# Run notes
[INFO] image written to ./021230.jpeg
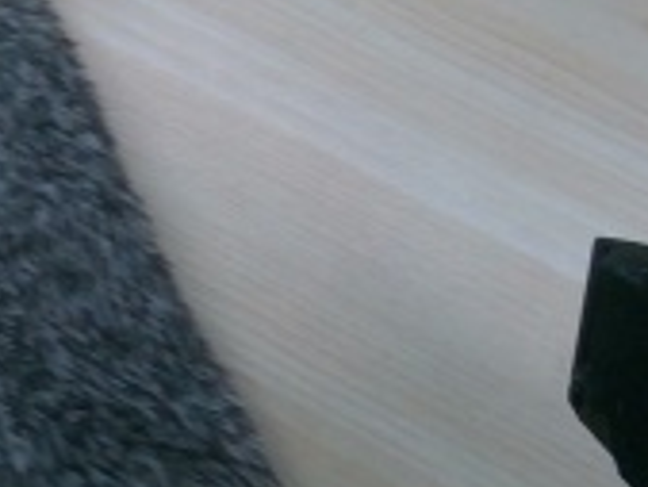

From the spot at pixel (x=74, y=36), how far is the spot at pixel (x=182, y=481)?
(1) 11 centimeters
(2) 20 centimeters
(1) 11 centimeters
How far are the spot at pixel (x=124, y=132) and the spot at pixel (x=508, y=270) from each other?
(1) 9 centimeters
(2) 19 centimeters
(1) 9 centimeters
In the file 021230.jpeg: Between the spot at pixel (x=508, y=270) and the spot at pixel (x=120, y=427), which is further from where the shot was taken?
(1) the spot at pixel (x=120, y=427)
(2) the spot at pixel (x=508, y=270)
(2) the spot at pixel (x=508, y=270)
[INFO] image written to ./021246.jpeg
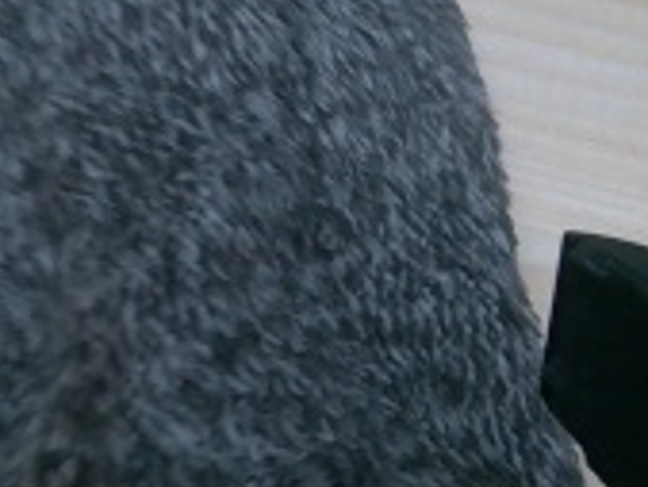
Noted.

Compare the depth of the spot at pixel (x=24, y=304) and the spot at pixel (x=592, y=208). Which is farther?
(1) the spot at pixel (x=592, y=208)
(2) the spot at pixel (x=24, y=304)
(1) the spot at pixel (x=592, y=208)
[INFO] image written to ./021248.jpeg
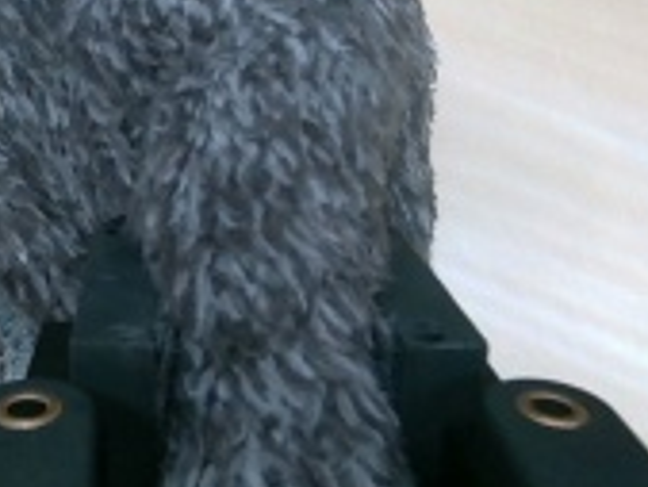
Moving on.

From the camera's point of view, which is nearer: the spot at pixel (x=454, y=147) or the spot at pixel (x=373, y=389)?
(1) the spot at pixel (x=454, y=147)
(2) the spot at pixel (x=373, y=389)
(2) the spot at pixel (x=373, y=389)
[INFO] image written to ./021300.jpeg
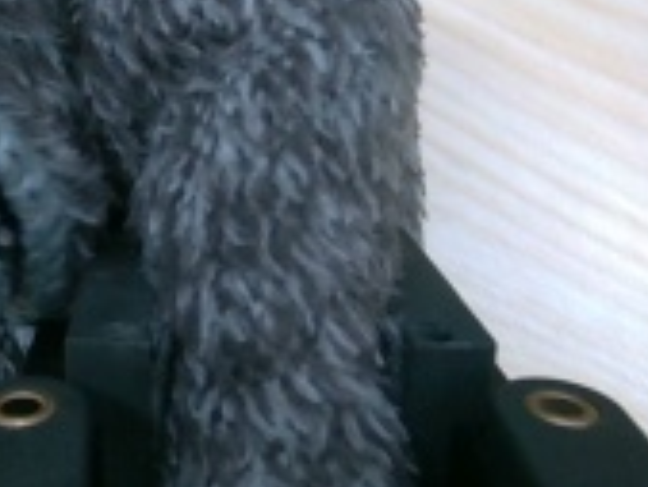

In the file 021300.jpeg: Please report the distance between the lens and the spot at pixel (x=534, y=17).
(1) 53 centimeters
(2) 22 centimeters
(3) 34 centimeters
(2) 22 centimeters
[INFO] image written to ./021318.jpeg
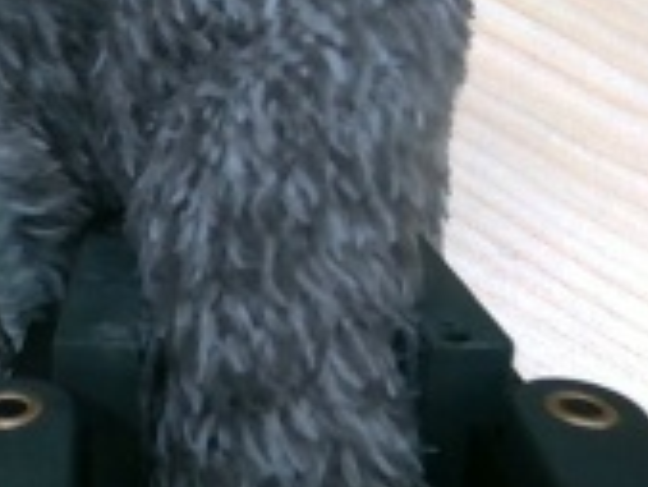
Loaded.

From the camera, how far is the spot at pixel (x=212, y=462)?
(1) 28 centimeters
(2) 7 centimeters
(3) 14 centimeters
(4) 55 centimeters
(2) 7 centimeters
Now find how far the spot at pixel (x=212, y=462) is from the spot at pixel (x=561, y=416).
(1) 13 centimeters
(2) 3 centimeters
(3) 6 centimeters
(2) 3 centimeters
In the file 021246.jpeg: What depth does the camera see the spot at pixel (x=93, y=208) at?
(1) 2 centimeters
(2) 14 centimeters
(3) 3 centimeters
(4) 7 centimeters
(2) 14 centimeters
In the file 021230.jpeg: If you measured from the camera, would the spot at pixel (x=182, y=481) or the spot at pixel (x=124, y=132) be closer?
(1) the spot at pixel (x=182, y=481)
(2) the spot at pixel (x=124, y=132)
(1) the spot at pixel (x=182, y=481)
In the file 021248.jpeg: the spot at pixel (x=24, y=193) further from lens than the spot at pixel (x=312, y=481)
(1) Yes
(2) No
(1) Yes
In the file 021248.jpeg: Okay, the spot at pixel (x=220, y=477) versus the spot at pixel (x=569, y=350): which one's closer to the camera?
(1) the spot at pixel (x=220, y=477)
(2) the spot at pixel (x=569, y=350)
(1) the spot at pixel (x=220, y=477)
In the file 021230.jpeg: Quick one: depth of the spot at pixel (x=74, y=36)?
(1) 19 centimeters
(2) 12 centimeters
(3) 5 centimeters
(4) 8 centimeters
(1) 19 centimeters
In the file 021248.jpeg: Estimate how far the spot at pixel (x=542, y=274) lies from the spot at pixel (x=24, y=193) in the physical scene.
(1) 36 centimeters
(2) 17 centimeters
(2) 17 centimeters
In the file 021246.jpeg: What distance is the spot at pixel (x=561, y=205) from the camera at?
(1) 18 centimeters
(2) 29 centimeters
(1) 18 centimeters
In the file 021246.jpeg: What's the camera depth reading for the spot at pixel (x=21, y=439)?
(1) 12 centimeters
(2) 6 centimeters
(1) 12 centimeters
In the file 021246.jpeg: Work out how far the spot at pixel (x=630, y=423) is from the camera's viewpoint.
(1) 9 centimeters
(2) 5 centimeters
(1) 9 centimeters
